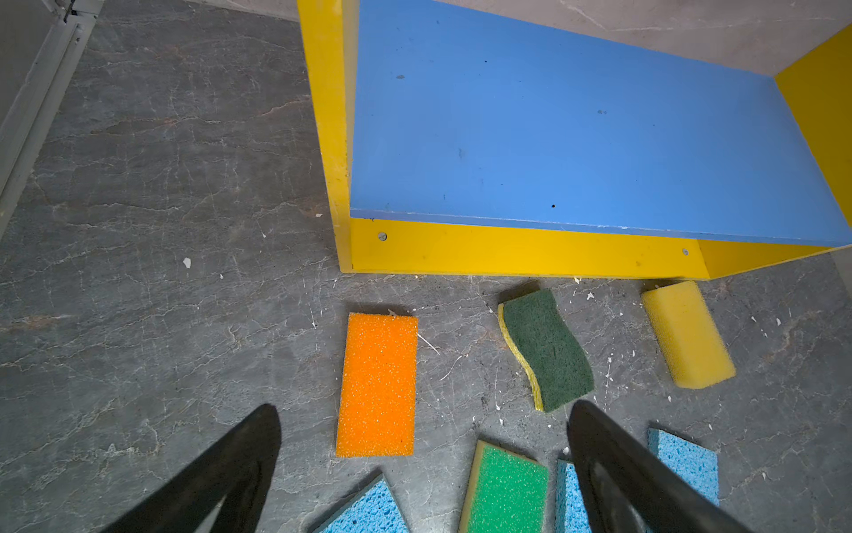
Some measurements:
Which is farther away in this picture, the orange sponge at (380, 365) or the yellow sponge at (681, 320)?
(a) the yellow sponge
(b) the orange sponge
-> a
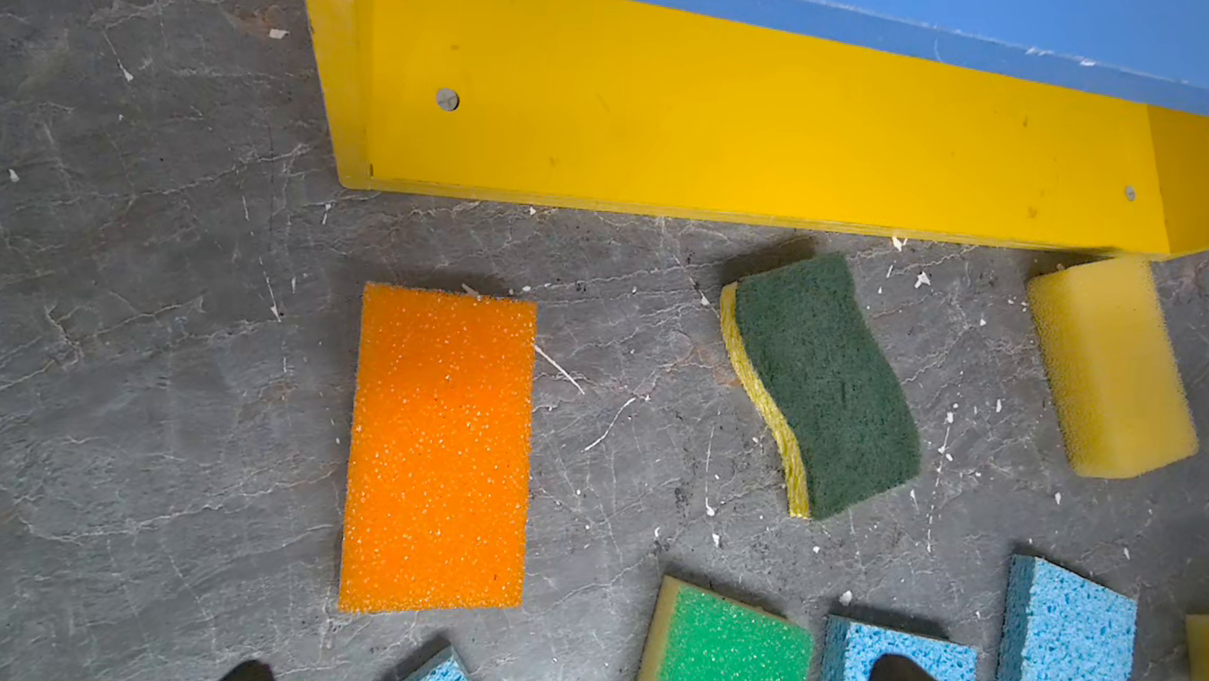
Which is farther away in this picture, the orange sponge at (433, 549) or the yellow sponge at (1116, 384)?
(a) the orange sponge
(b) the yellow sponge
-> b
